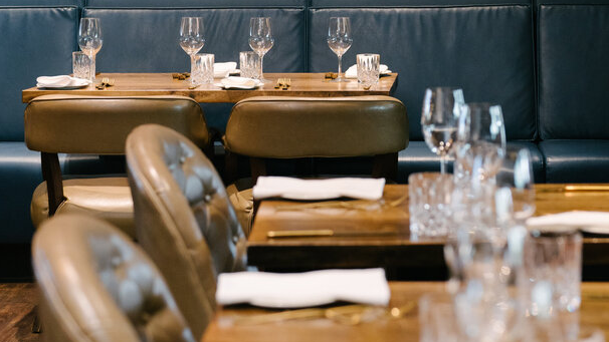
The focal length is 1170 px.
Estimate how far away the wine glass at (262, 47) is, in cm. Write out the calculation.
Edge pixels: (252, 17), (262, 79)
Physical size ≈ 23.5 cm
Size in pixels = √((262 − 252)² + (79 − 17)²) = 63 px
Distance = focal length × physical size / size in pixels = 1170 × 23.5 / 63 = 436.4 cm
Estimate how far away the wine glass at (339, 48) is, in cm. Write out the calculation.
Edge pixels: (339, 16), (339, 79)
Physical size ≈ 23.8 cm
Size in pixels = 79 − 16 = 63 px
Distance = focal length × physical size / size in pixels = 1170 × 23.8 / 63 = 442.0 cm
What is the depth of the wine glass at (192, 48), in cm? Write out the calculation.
Edge pixels: (195, 16), (192, 81)
Physical size ≈ 24.2 cm
Size in pixels = √((195 − 192)² + (81 − 16)²) = 65 px
Distance = focal length × physical size / size in pixels = 1170 × 24.2 / 65 = 435.6 cm
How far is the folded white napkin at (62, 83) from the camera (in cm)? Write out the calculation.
Edge pixels: (35, 82), (89, 81)
Physical size ≈ 19.7 cm
Size in pixels = √((89 − 35)² + (82 − 81)²) = 54 px
Distance = focal length × physical size / size in pixels = 1170 × 19.7 / 54 = 426.8 cm
